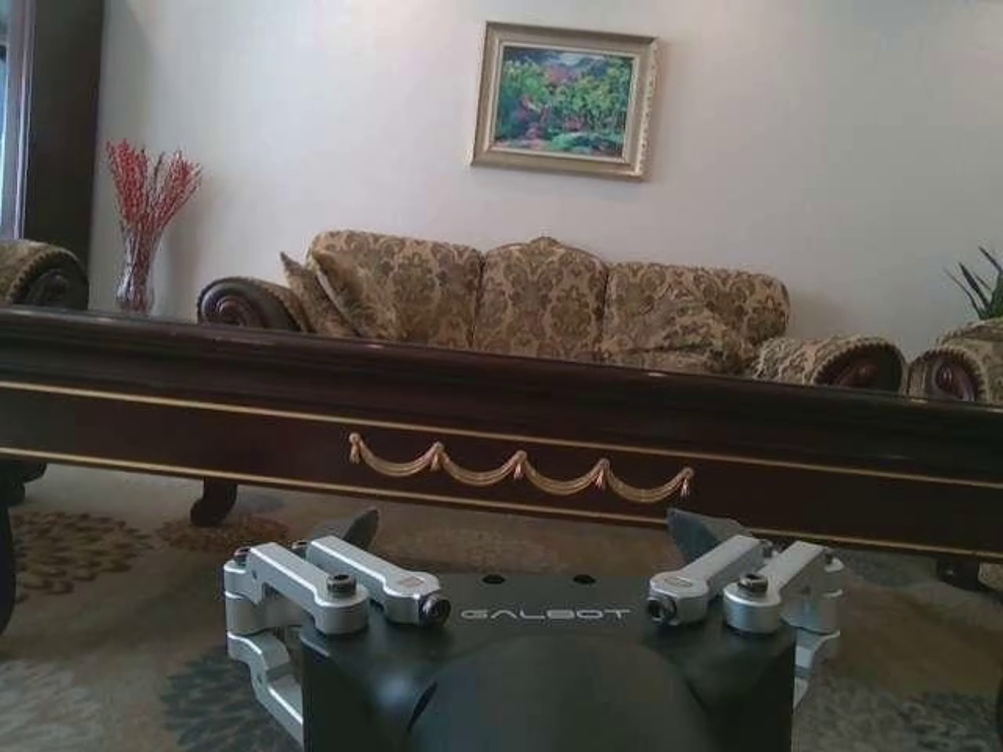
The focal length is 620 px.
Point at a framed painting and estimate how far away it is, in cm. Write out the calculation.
Location: (566, 94)
Edge pixels: (481, 93), (651, 109)
Span in the image = √((651 - 481)² + (109 - 93)²) = 171 px
Physical span ≈ 76.4 cm
Distance from the camera = focal length · physical span / span in the image = 620 · 76.4 / 171 = 277.0 cm
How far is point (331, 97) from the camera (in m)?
2.782
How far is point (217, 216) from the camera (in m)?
2.824
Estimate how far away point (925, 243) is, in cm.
270.8
